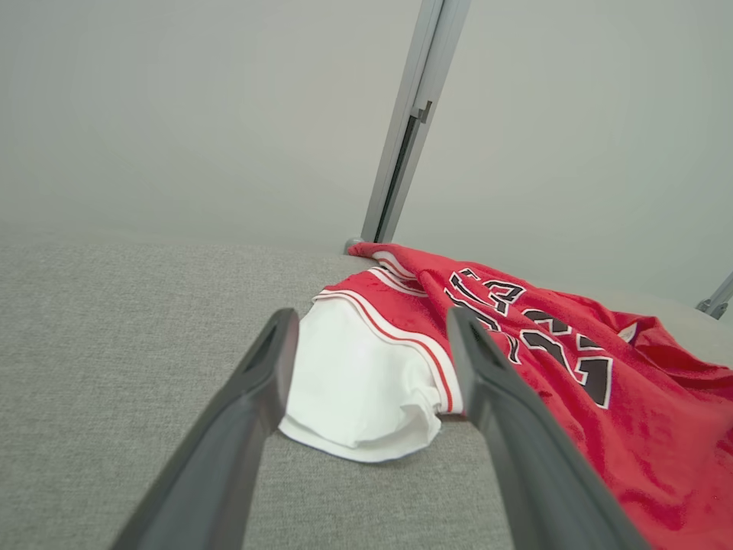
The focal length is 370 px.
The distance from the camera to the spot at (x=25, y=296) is 24.1 centimetres.
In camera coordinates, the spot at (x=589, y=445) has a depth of 22.1 centimetres.
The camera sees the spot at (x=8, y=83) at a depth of 51.9 centimetres.
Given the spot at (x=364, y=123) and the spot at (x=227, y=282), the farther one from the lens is the spot at (x=364, y=123).
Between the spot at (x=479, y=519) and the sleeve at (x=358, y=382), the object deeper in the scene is the sleeve at (x=358, y=382).
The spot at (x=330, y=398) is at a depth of 21.1 centimetres.
